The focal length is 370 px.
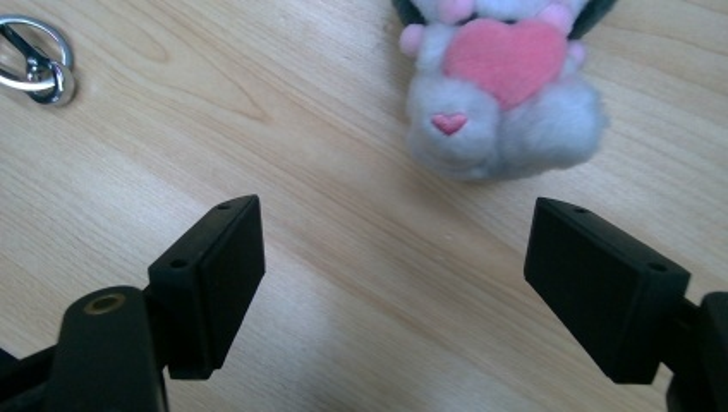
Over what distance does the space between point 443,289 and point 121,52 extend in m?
0.163

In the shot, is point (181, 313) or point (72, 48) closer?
point (181, 313)

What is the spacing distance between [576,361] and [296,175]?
0.425 ft

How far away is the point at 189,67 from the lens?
152 millimetres

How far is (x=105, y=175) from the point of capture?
151 mm

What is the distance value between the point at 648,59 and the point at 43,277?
0.842ft

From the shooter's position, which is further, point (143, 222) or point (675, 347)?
point (143, 222)

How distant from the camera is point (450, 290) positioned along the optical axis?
0.144 meters

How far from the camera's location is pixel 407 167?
14.7cm

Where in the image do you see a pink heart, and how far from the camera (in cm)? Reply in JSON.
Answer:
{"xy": [502, 95], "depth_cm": 9.7}

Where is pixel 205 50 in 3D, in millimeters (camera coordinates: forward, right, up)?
(152, -65, 63)

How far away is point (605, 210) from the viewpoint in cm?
14.4

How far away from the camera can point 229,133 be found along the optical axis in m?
0.150

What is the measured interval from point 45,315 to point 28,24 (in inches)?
4.67

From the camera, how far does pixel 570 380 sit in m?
0.142

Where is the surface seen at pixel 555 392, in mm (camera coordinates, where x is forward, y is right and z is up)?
(142, 73, -71)

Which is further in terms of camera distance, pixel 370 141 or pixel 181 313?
pixel 370 141

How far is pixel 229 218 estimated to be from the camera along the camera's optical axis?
0.272ft
